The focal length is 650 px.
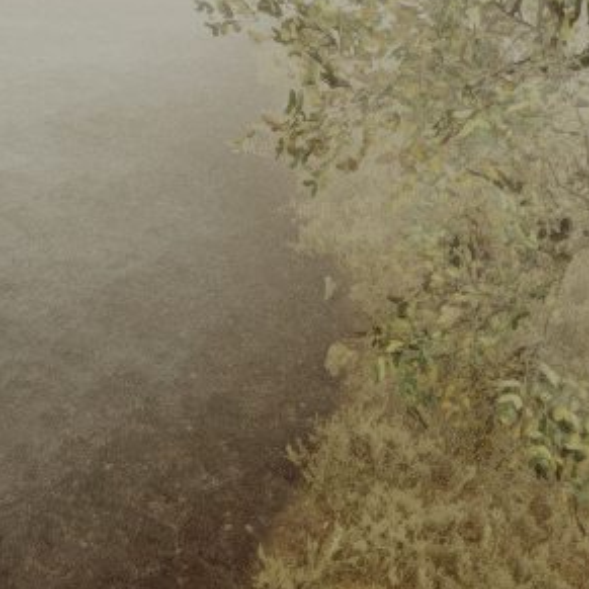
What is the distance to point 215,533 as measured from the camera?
17.4 feet

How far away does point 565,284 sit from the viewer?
793 centimetres

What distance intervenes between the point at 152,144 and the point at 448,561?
7.87 metres

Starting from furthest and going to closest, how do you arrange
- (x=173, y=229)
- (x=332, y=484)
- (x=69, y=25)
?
1. (x=69, y=25)
2. (x=173, y=229)
3. (x=332, y=484)

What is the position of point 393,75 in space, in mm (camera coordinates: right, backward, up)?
(701, -4340, 1552)

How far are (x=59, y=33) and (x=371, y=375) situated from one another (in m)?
12.3

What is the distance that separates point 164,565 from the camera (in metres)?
5.07

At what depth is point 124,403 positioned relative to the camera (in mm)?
6226

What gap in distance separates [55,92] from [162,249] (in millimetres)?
5489

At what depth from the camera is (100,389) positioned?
632cm

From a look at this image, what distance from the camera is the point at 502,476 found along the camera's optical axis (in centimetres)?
578

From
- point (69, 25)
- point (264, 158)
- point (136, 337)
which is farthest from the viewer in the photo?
point (69, 25)

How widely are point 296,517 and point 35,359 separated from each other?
2.91 metres

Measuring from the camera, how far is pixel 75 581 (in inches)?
193

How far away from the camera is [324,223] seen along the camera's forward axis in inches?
369

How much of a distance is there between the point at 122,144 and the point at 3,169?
6.12 feet

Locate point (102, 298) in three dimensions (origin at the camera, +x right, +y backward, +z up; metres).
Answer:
(-2.07, -7.36, 0.02)

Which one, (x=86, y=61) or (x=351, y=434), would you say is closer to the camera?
(x=351, y=434)

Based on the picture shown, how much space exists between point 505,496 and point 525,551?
0.54 metres

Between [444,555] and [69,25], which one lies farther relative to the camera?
[69,25]

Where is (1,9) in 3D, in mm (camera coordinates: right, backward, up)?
(-7096, -15582, 7017)

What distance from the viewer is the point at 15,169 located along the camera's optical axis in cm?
937

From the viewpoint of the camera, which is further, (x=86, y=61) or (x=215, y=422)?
(x=86, y=61)
